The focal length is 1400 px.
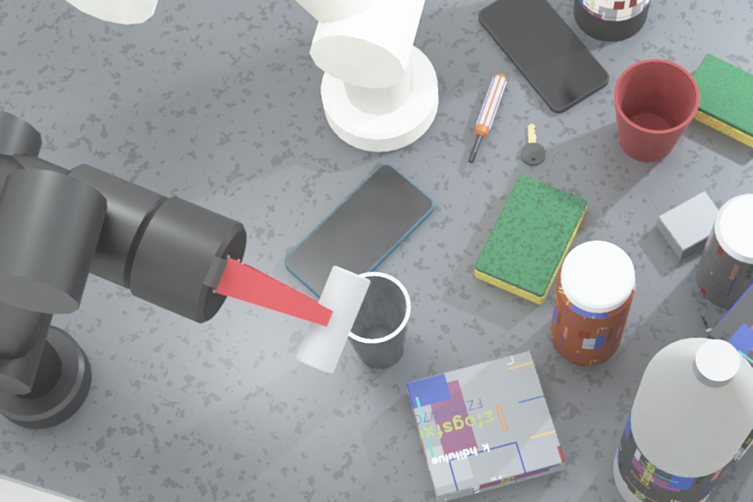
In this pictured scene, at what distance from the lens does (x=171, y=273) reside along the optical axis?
0.979 metres

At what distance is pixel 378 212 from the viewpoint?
1.359m

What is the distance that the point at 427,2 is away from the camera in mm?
1458

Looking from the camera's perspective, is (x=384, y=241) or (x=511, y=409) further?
(x=384, y=241)

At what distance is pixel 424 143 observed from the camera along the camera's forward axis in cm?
139.4

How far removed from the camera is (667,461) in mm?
1068

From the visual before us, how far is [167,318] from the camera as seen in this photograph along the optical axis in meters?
1.340

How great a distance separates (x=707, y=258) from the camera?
1.252 meters

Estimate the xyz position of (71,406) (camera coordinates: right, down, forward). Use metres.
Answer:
(-0.281, 0.143, 1.289)

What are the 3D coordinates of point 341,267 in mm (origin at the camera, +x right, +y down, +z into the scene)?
(-33, 15, 1339)

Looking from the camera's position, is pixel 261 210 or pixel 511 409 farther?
pixel 261 210

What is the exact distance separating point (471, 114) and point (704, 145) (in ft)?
0.760

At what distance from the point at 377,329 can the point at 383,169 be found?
166 millimetres

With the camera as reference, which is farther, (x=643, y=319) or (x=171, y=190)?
(x=171, y=190)

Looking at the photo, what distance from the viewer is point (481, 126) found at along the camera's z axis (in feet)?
4.534

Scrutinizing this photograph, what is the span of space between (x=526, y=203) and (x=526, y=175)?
49mm

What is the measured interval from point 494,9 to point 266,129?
266 millimetres
